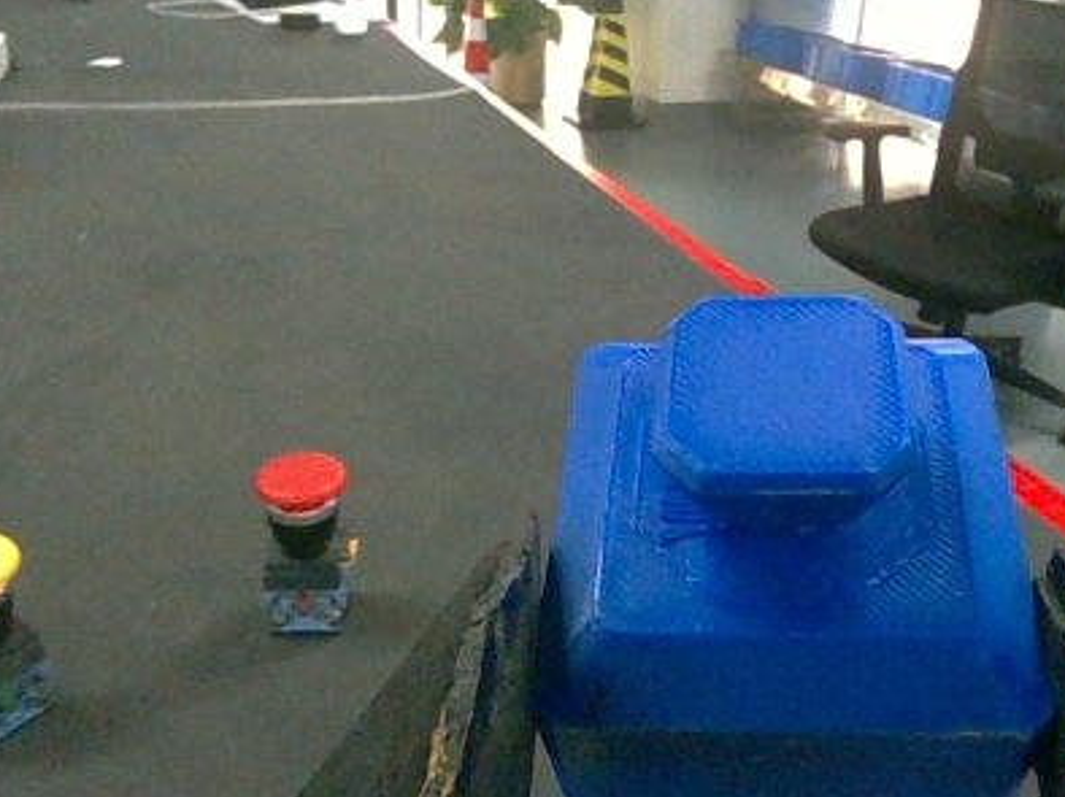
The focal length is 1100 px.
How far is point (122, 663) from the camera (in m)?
0.464
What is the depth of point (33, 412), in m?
0.656
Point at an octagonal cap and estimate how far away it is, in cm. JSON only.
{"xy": [782, 428], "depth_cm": 8.4}
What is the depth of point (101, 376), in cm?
70.7
